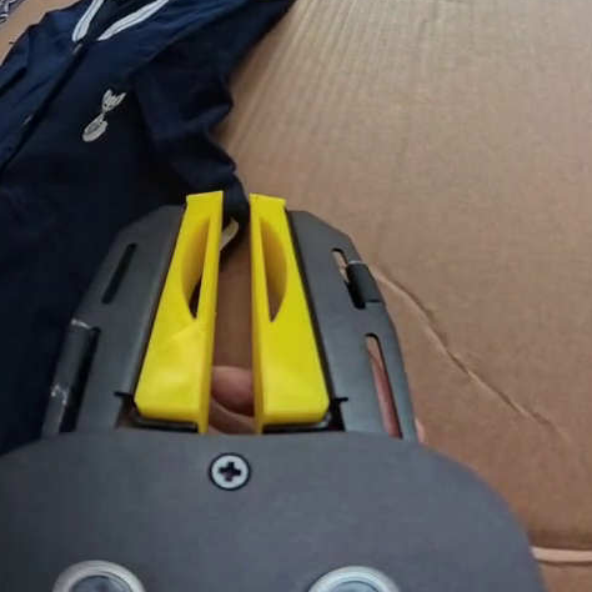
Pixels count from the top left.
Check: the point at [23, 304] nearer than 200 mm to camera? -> no
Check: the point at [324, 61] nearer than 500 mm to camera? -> yes
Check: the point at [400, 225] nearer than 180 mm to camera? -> no
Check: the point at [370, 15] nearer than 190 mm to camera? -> no
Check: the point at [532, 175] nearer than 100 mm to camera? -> no
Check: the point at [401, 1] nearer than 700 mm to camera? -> yes
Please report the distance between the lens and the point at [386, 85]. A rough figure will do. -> 273 mm or so.
